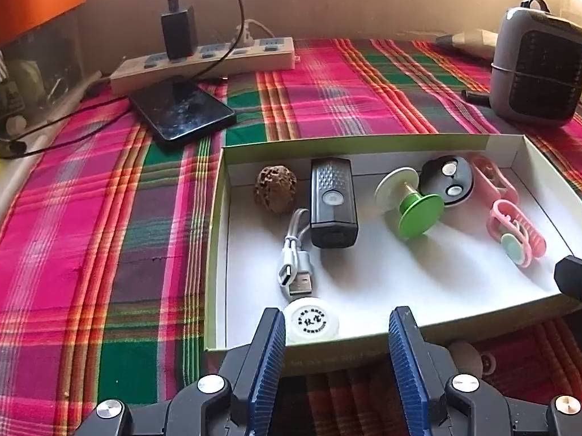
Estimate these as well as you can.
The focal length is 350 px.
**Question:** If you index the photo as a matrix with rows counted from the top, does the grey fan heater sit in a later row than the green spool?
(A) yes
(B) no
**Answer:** (B) no

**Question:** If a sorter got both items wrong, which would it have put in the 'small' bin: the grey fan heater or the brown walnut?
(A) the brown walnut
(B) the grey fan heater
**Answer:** (B) the grey fan heater

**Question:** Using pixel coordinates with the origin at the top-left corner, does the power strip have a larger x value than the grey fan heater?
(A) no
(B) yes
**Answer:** (A) no

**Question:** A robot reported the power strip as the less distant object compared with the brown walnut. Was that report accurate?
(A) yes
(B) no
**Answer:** (B) no

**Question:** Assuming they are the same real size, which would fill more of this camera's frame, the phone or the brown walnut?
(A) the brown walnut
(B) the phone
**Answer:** (A) the brown walnut

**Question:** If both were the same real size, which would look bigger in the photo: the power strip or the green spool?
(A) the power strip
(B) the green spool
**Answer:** (B) the green spool

